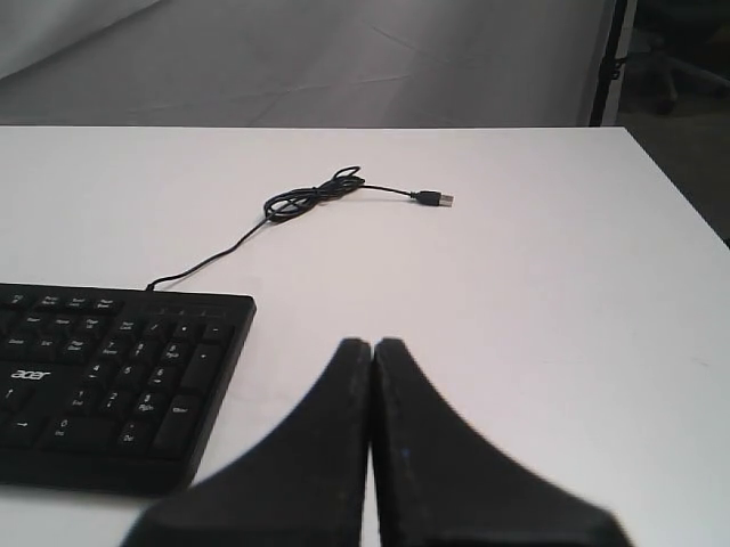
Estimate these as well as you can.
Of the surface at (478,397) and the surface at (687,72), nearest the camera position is the surface at (478,397).
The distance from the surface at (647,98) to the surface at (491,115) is 1954 millimetres.
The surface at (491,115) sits 1113 millimetres from the camera.
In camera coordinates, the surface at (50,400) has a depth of 310 millimetres.
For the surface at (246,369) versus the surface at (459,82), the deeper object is the surface at (459,82).
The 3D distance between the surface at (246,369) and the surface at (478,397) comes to 144 millimetres.
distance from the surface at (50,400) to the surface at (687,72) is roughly 2926 millimetres
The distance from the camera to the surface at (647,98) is 2675 millimetres.
